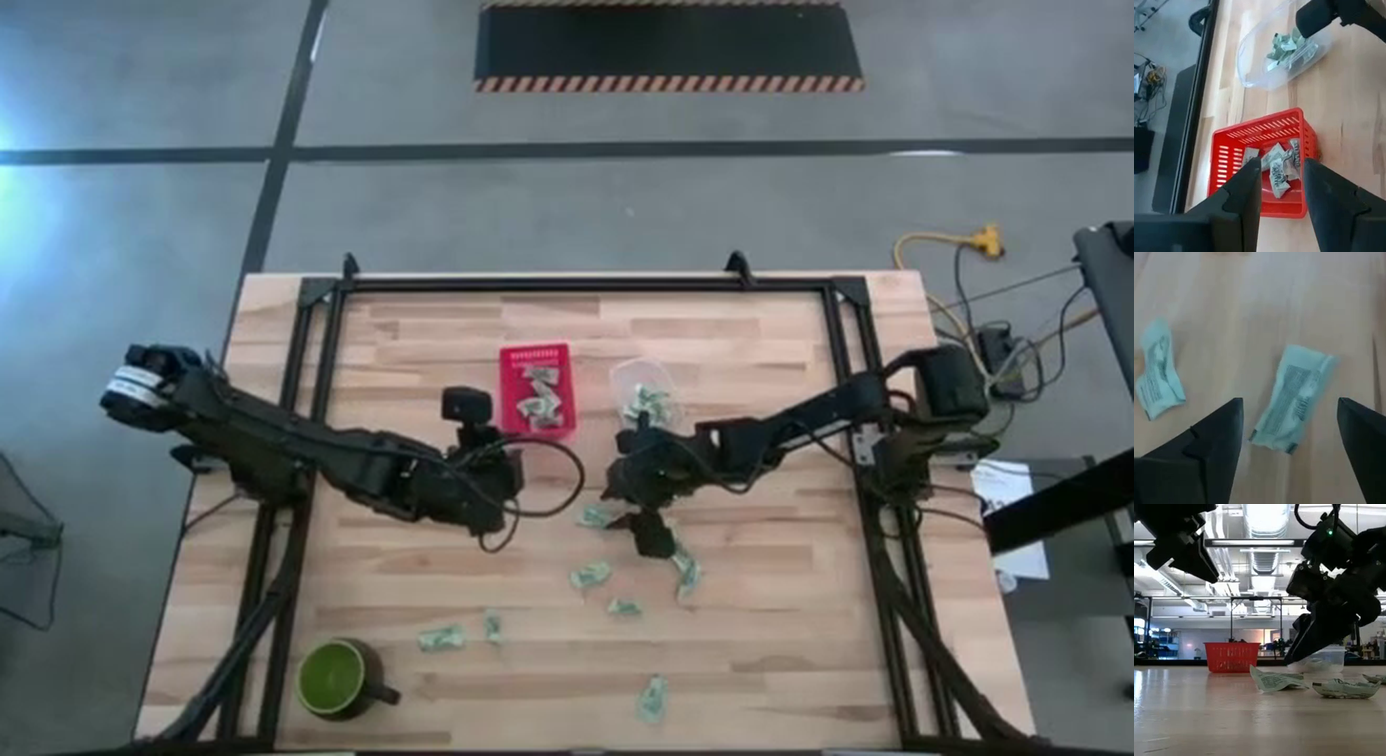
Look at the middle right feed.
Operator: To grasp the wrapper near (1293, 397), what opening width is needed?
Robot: 1.0 inches.
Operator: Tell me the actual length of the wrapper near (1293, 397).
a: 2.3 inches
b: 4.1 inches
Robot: a
